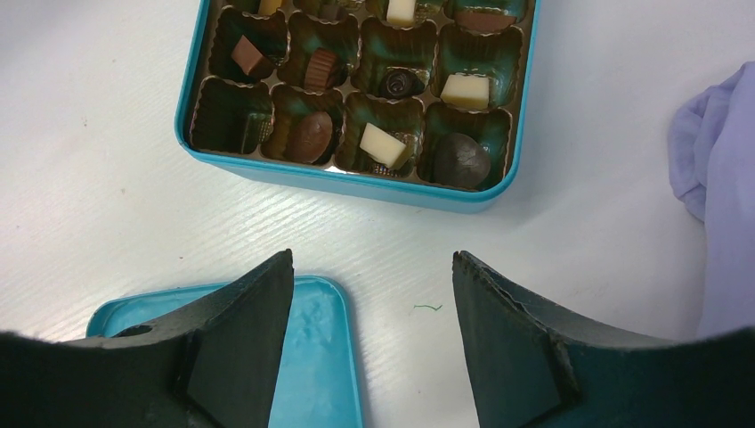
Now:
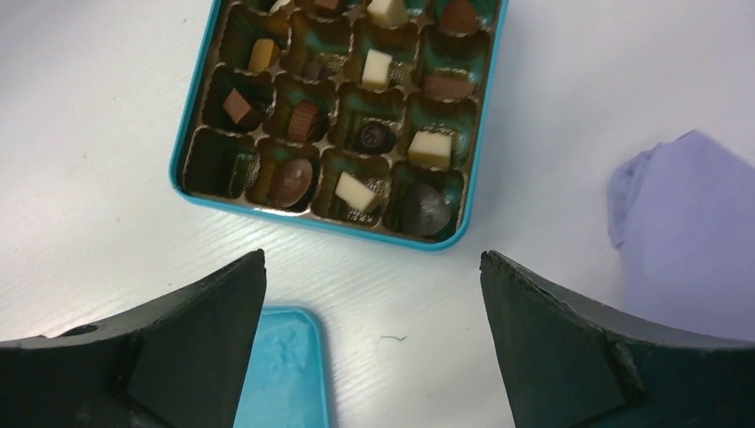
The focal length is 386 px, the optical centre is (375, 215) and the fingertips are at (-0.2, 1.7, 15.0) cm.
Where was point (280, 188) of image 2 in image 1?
[298, 145]
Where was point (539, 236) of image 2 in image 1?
[591, 189]
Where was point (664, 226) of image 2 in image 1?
out of view
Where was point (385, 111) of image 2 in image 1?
[411, 58]
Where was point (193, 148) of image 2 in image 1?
[201, 102]
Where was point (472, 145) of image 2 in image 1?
[519, 81]
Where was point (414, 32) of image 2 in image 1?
out of view
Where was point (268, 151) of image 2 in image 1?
[283, 103]
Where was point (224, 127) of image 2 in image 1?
[234, 78]
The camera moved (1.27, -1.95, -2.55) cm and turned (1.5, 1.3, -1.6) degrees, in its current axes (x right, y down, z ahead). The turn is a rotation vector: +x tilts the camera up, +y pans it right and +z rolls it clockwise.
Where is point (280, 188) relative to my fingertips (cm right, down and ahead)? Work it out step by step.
Match in image 1: (298, 145)
Lens distortion: small
With the camera's turn undone = (298, 145) rotated by (-1.5, -1.3, 1.6) degrees = (291, 153)
Parallax in y = 153 − 188 = -35 px
Pixels from centre = 153 − 215 = -62 px
Depth = (focal length × move down − pixels from centre × move ahead) ÷ parallax = (386 × (-1.95) − (-62) × (-2.55)) ÷ (-35) = (-752.7 − 158.1) ÷ (-35) = -910.8 ÷ (-35) = 26.0 cm
Right of the camera = (x − centre x) × depth ÷ focal length = (280 − 375) × 26.0 ÷ 386 = -6.4 cm
Down from the camera = (y − centre y) × depth ÷ focal length = (188 − 215) × 26.0 ÷ 386 = -1.8 cm
Offset = (right, down, depth) − fingertips = (-6.4, -1.8, 26.0) − (-0.2, 1.7, 15.0) = (-6.2, -3.5, 11.0) cm
Is that point where the fingertips would close? no
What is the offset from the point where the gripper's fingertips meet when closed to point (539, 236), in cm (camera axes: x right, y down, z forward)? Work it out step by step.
Match in image 1: (591, 189)
Lens distortion: small
With the camera's turn undone = (591, 189) rotated by (-1.5, -1.3, 1.6) degrees = (580, 205)
Parallax in x = 580 − 539 = 41 px
Pixels from centre = 580 − 375 = 205 px
Depth = (focal length × move right − pixels from centre × move ahead) ÷ parallax = (386 × 1.27 − 205 × (-2.55)) ÷ 41 = (490.22 − (-522.75)) ÷ 41 = 1012.97 ÷ 41 = 24.7 cm
Right of the camera = (x − centre x) × depth ÷ focal length = (539 − 375) × 24.7 ÷ 386 = 10.5 cm
Down from the camera = (y − centre y) × depth ÷ focal length = (236 − 215) × 24.7 ÷ 386 = 1.3 cm
Offset = (right, down, depth) − fingertips = (10.5, 1.3, 24.7) − (-0.2, 1.7, 15.0) = (10.7, -0.4, 9.7) cm
Is that point where the fingertips would close? no
